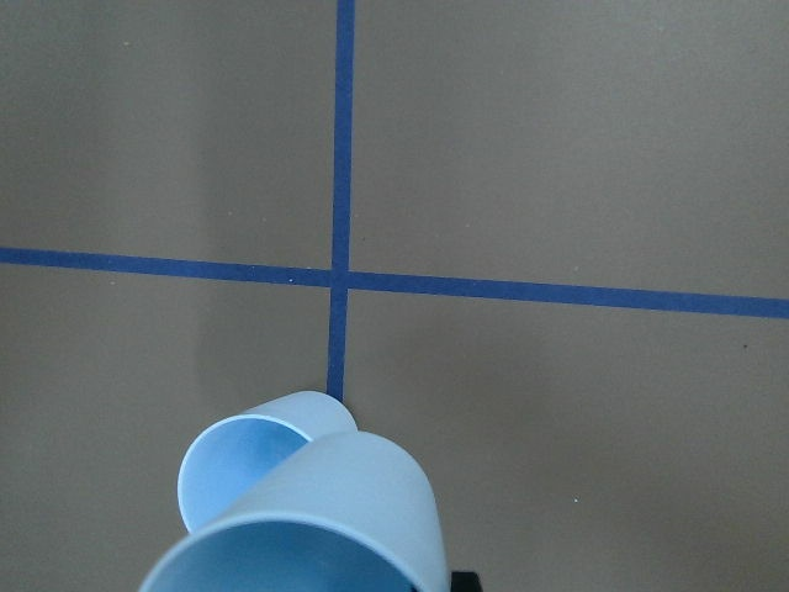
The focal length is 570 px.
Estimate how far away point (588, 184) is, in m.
0.30
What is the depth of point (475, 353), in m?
0.32
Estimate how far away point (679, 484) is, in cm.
30.6
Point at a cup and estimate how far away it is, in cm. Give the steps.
Pixel: (244, 444)
Edge pixels: (178, 493), (331, 397)
Span in the image = sqrt((331 - 178)**2 + (493 - 397)**2) = 181 px
Physical span ~ 9.1 cm
Depth = focal length * physical span / span in the image = 570 * 9.1 / 181 = 28.7 cm
